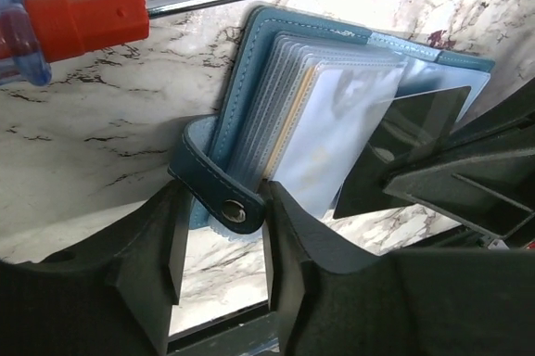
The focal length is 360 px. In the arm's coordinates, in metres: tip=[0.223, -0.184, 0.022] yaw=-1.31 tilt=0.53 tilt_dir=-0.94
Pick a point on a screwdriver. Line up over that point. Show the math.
Screwdriver: pixel (2, 33)
Where the gripper would land: (225, 188)
Error right in the picture: about -0.052 m
Error up in the picture: about 0.081 m
Picture right, in the arm's axes = (cos(yaw), sin(yaw)) = (cos(-1.31), sin(-1.31)) = (0.258, -0.966)
Picture up, in the arm's axes = (-sin(yaw), cos(yaw)) = (0.966, 0.258)
Move = error right * picture right + error up * picture up = -0.052 * (0.258, -0.966) + 0.081 * (0.966, 0.258) = (0.065, 0.071) m
Goal = tip + move = (0.223, -0.184) + (0.065, 0.071) = (0.288, -0.113) m
Length of the move = sqrt(0.065^2 + 0.071^2) = 0.096 m
Already lined up (within 0.02 m)? 0.096 >= 0.02, so no
